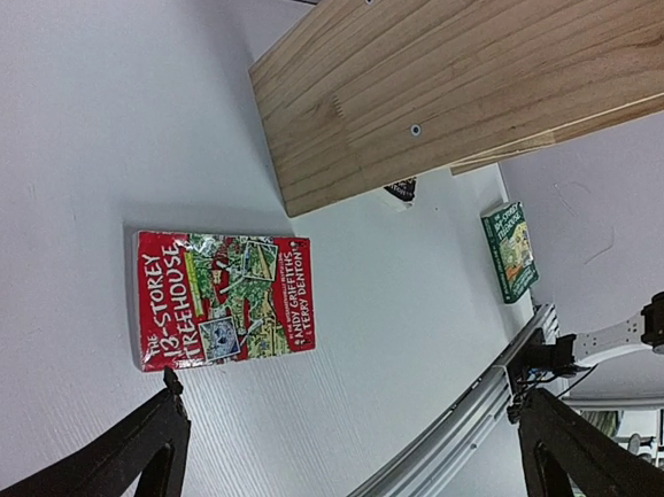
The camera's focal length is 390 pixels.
Q1. Quick one: fingertip distance to the red illustrated paperback in cm? Number only.
A1. 31

